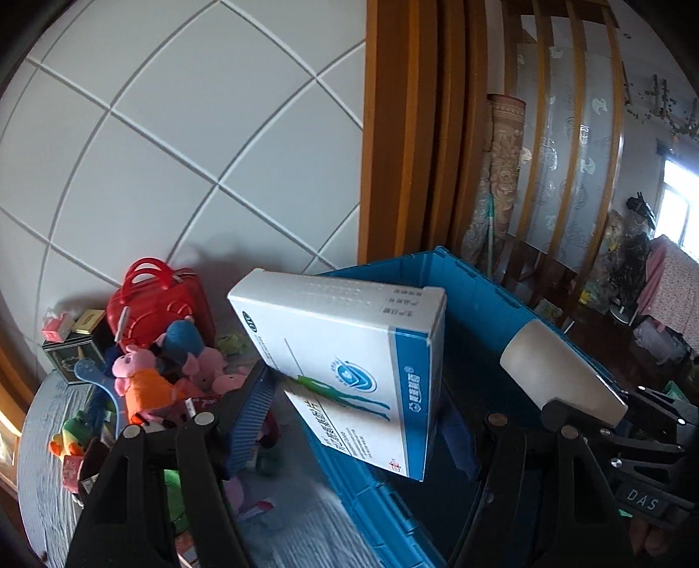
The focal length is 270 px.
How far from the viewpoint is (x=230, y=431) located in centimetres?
7.0

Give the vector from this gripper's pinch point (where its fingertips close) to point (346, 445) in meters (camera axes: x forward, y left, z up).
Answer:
(0.009, 0.002, -0.052)

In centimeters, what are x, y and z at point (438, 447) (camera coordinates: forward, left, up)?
(48.4, -18.9, -32.1)

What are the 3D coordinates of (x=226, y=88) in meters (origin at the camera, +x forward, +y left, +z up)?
(0.497, 0.328, 0.550)

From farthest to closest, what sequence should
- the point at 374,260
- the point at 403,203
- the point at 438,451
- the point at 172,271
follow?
the point at 374,260 → the point at 403,203 → the point at 172,271 → the point at 438,451

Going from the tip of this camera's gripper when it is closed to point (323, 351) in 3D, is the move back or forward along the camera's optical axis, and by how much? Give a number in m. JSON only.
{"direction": "back", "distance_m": 0.043}

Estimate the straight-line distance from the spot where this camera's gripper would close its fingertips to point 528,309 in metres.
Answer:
0.432

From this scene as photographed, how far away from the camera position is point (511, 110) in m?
0.782

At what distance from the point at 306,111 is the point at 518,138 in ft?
2.957

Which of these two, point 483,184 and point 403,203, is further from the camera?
point 483,184

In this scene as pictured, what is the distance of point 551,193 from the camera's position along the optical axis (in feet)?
3.311

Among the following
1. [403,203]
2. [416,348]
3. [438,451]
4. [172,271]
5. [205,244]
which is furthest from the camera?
[403,203]

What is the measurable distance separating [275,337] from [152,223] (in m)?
0.747

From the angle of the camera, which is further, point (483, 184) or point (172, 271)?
point (483, 184)

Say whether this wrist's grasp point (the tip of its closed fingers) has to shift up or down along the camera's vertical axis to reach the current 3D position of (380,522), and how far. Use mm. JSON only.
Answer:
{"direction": "down", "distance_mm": 169}

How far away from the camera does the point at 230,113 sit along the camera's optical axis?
545 millimetres

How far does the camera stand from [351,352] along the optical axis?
8.1 cm

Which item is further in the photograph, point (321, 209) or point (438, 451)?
point (321, 209)

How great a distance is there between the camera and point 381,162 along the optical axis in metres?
0.732

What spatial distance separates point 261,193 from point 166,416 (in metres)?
0.633

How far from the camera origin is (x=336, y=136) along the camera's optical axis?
0.731 meters

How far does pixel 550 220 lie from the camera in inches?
41.89

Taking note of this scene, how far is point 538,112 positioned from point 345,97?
39.01 inches

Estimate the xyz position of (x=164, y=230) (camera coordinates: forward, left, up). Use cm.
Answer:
(61.3, 52.5, 18.7)

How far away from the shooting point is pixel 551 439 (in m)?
0.061

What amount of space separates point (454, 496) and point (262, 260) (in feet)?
2.725

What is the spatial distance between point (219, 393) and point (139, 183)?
1.921ft
